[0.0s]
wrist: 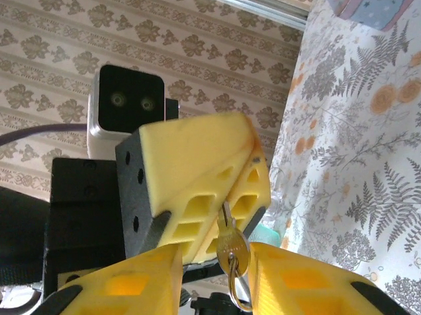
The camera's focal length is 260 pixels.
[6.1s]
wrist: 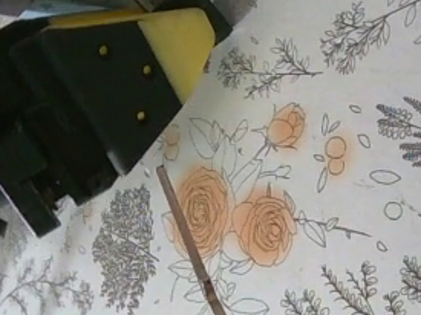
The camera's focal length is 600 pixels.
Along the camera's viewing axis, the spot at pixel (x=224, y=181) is 24.7 cm out.
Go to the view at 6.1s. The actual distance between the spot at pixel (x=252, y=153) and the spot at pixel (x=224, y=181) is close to 1.8 cm.
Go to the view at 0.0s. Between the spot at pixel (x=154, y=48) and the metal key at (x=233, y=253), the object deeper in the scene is the spot at pixel (x=154, y=48).
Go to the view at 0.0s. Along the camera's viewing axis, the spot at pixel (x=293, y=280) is 7.3 cm out.
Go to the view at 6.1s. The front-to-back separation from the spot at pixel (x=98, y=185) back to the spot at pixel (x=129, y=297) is 6.0 cm.
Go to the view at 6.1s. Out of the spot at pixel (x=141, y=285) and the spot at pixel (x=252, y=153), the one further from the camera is the spot at pixel (x=141, y=285).
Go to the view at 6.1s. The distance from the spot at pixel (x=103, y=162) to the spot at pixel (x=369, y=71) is 10.2 cm.
